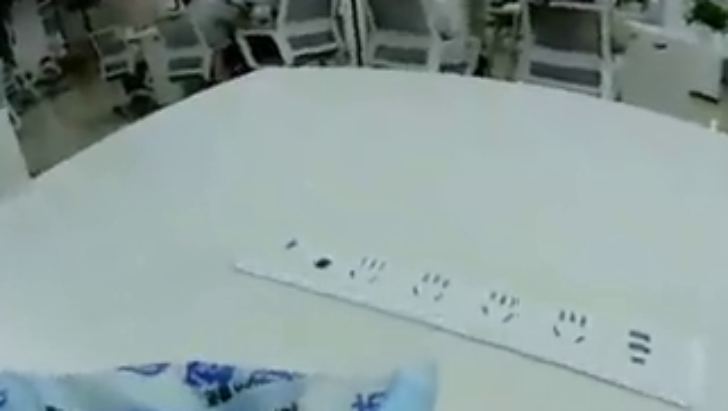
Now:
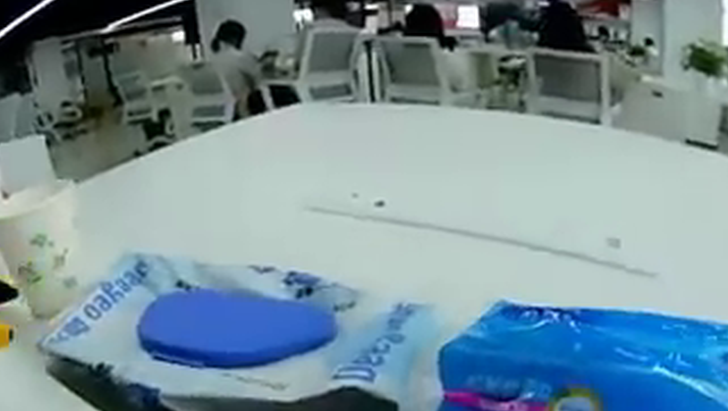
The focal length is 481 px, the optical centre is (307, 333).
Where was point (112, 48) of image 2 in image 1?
[91, 1]
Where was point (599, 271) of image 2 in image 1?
[614, 401]
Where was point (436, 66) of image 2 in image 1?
[424, 13]
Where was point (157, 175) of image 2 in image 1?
[84, 189]
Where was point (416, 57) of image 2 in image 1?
[402, 4]
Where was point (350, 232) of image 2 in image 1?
[279, 319]
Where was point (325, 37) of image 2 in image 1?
out of view
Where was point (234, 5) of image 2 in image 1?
out of view
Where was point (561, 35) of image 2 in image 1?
out of view
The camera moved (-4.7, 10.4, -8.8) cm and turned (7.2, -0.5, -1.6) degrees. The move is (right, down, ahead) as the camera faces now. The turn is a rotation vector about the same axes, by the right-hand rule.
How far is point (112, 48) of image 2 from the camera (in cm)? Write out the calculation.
In image 1: (91, 1)
Lens distortion: too large to triangulate
Estimated depth ≈ 413.9 cm
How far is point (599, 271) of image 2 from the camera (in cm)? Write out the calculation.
In image 1: (614, 401)
Lens distortion: too large to triangulate
Estimated depth ≈ 28.0 cm
